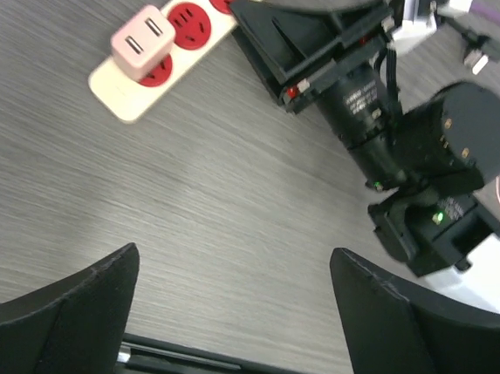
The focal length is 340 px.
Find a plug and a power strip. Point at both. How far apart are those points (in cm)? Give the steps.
Plug: at (144, 42), depth ~ 25.4 cm
Power strip: at (128, 98), depth ~ 28.6 cm
Difference across the image ~ 3.9 cm
Depth difference = 28.6 - 25.4 = 3.2 cm
Distance = sqrt(difference across the image**2 + depth difference**2) = sqrt(3.9**2 + 3.2**2) = 5.0 cm
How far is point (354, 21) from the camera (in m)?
0.269
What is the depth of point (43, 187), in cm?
29.0
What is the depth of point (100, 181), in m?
0.305
